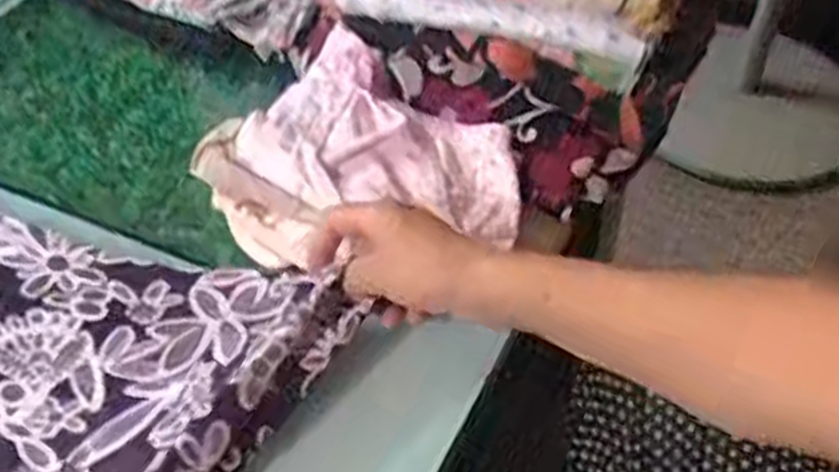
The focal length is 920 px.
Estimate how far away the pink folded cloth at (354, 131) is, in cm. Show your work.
Opposite edges: (189, 167), (516, 167)
True size ≈ 23.2 cm
Size in pixels = 516 - 189 = 327 px
Depth = focal length · true size / size in pixels = 920 · 23.2 / 327 = 65.3 cm
